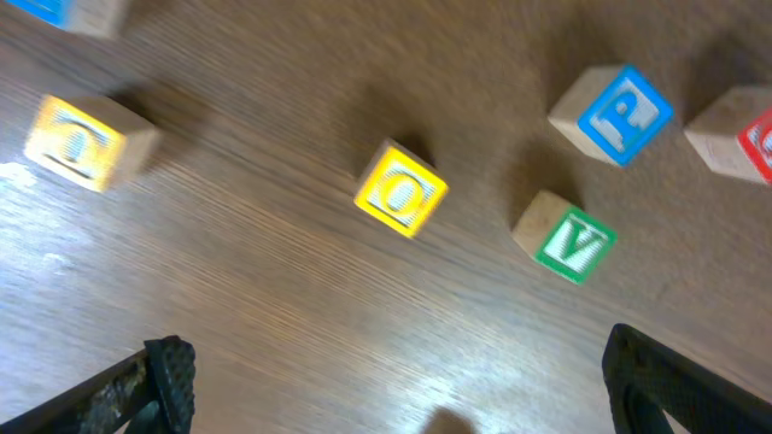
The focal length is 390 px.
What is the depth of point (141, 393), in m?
0.072
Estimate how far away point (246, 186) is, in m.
0.201
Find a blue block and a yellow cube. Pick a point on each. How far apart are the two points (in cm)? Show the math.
Blue block: at (629, 113), depth ≈ 16.3 cm
Yellow cube: at (92, 142), depth ≈ 16.2 cm
Offset across the image ≈ 22.5 cm
Depth offset = 16.3 - 16.2 = 0.1 cm
Total distance = √(offset across the image² + depth offset²) = √(22.5² + 0.1²) = 22.5 cm
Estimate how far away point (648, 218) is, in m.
0.212
